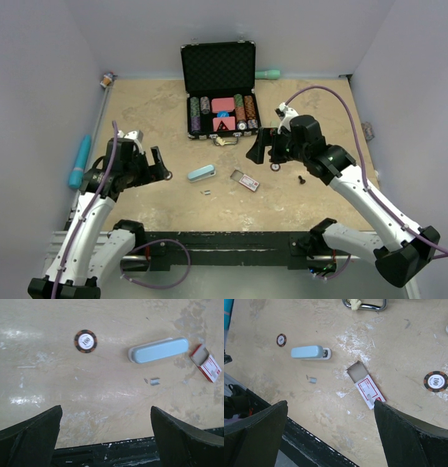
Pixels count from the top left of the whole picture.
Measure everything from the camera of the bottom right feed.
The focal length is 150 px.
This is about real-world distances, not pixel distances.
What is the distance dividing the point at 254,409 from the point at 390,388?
0.450 meters

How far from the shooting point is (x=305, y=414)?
1.411 feet

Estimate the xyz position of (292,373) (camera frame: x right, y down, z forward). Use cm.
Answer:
(-12.8, -3.0, 44.7)

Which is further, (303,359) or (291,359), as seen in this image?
(291,359)

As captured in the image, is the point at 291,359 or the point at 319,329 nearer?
the point at 319,329

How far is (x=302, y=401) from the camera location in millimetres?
433

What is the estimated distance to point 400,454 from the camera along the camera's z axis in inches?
3.69

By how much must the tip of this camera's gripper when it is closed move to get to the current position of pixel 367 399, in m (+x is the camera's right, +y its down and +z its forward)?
(0.077, 0.008, 0.188)

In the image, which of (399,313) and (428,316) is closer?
(428,316)

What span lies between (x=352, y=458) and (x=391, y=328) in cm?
31.3

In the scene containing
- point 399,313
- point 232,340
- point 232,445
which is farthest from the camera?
point 232,340

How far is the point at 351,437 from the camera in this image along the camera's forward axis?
0.369 m

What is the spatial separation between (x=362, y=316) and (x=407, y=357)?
0.135m

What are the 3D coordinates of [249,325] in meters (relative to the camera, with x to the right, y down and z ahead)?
(-0.311, -0.207, 0.534)

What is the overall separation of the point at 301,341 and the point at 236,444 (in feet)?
1.286

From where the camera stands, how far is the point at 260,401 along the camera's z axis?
0.512 meters

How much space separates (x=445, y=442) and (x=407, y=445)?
0.100 feet

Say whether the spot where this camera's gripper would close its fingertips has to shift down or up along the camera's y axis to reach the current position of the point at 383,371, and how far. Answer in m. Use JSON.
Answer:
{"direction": "up", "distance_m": 0.053}

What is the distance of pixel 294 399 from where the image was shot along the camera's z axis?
0.447 m

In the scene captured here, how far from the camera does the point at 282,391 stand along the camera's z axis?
467mm

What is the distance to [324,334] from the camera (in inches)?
15.54

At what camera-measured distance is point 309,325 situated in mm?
415

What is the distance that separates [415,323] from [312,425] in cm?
34.4

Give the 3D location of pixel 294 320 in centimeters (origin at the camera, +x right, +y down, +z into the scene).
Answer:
(-12.1, -18.2, 43.9)

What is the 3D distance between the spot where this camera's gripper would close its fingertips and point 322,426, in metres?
0.273

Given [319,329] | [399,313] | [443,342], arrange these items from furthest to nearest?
[319,329] → [399,313] → [443,342]

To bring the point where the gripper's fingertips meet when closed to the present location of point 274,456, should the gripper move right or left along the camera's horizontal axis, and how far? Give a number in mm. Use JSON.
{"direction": "left", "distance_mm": 41}
